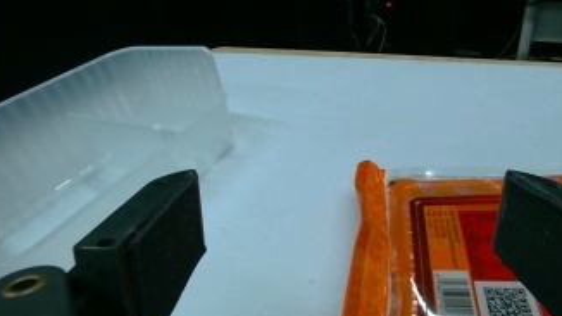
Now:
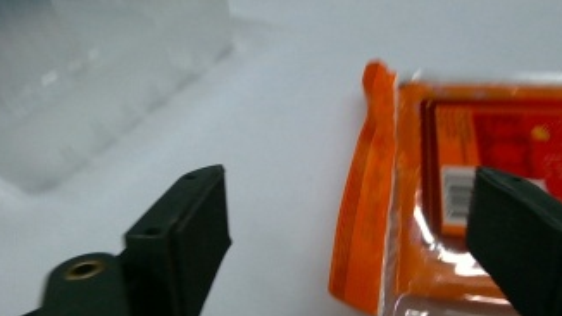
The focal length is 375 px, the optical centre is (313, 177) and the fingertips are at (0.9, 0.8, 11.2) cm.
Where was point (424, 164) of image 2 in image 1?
[417, 269]
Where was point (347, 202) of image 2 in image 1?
[347, 313]
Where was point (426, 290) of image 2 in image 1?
out of view
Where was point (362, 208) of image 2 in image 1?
out of view
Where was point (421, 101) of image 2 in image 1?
[410, 199]
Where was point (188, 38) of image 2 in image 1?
[192, 143]
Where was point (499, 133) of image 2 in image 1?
[484, 233]
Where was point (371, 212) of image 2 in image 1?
out of view
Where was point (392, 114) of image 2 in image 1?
[384, 212]
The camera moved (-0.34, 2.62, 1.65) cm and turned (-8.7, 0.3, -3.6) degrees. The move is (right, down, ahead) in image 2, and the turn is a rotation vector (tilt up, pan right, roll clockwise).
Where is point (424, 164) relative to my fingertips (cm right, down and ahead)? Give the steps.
In image 1: (417, 269)
Lens distortion: small
With the camera's turn undone = (417, 269) rotated by (8.7, -0.3, 3.6) degrees = (408, 216)
Disparity in y = 216 - 164 = 52 px
Pixels from centre = 216 - 177 = 39 px
Depth = (focal length × move down - pixels from centre × move ahead) / disparity = (375 × 2.62 - 39 × 1.65) / 52 = (982.5 - 64.35) / 52 = 918.15 / 52 = 17.7 cm
Right of the camera = (x - centre x) × depth / focal length = (424 - 313) × 17.7 / 375 = 5.2 cm
Down from the camera = (y - centre y) × depth / focal length = (164 - 177) × 17.7 / 375 = -0.6 cm
Offset = (right, down, depth) - fingertips = (5.2, -0.6, 17.7) - (0.9, 0.8, 11.2) = (4.3, -1.4, 6.5) cm
Is that point where the fingertips would close? no
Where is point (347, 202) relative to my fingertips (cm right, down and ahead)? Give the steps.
In image 1: (347, 313)
Lens distortion: small
With the camera's turn undone = (347, 313) rotated by (8.7, -0.3, 3.6) degrees = (337, 253)
Disparity in y = 253 - 202 = 51 px
Pixels from centre = 253 - 177 = 76 px
Depth = (focal length × move down - pixels from centre × move ahead) / disparity = (375 × 2.62 - 76 × 1.65) / 51 = (982.5 - 125.4) / 51 = 857.1 / 51 = 16.8 cm
Right of the camera = (x - centre x) × depth / focal length = (347 - 313) × 16.8 / 375 = 1.5 cm
Down from the camera = (y - centre y) × depth / focal length = (202 - 177) × 16.8 / 375 = 1.1 cm
Offset = (right, down, depth) - fingertips = (1.5, 1.1, 16.8) - (0.9, 0.8, 11.2) = (0.6, 0.3, 5.6) cm
Is that point where the fingertips would close? no
